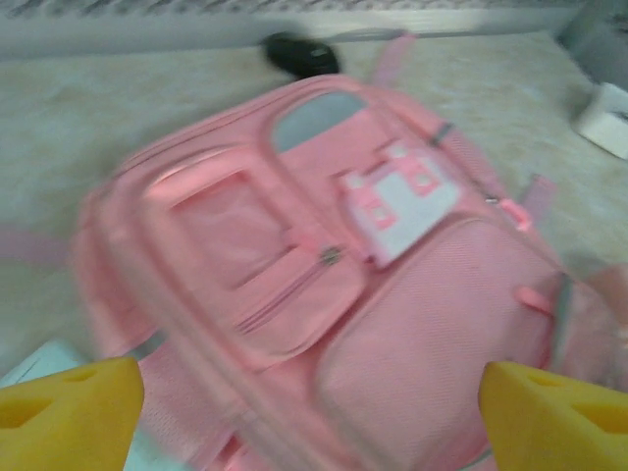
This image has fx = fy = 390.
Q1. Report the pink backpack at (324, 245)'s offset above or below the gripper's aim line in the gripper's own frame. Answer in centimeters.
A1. The gripper should go 6.5 centimetres down.

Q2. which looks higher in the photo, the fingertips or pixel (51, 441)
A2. In the photo, the fingertips appear higher than pixel (51, 441).

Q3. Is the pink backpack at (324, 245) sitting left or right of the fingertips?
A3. Easy: right.

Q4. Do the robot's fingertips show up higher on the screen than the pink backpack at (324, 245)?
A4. No.

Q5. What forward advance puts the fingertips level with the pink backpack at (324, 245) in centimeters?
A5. Approximately 19.9 centimetres.

